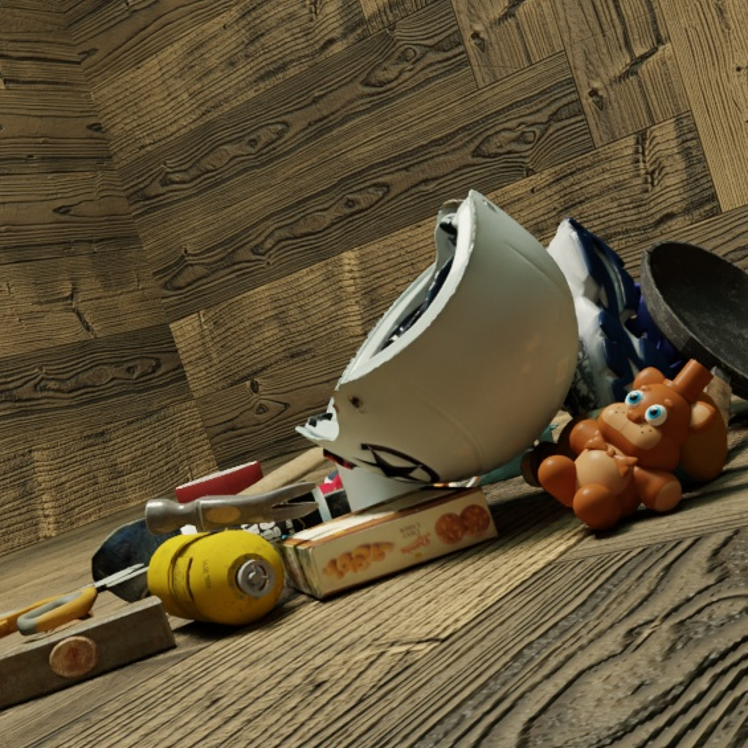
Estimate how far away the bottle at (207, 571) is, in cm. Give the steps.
Endpoints: (146, 575), (285, 575)
Real size ~ 10.4 cm
Size in the image = 285 - 146 = 139 px
Focal length ~ 1210 px
Distance = focal length * real size / size in the image = 1210 * 10.4 / 139 = 90.5 cm
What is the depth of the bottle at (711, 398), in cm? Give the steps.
Endpoints: (521, 462), (730, 395)
Real size ~ 16.2 cm
Size in the image = sqrt((730 - 521)**2 + (462 - 395)**2) = 219 px
Distance = focal length * real size / size in the image = 1210 * 16.2 / 219 = 89.5 cm
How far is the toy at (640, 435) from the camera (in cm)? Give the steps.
Endpoints: (550, 495), (712, 374)
Real size ~ 13.3 cm
Size in the image = sqrt((712 - 550)**2 + (495 - 374)**2) = 202 px
Distance = focal length * real size / size in the image = 1210 * 13.3 / 202 = 79.7 cm
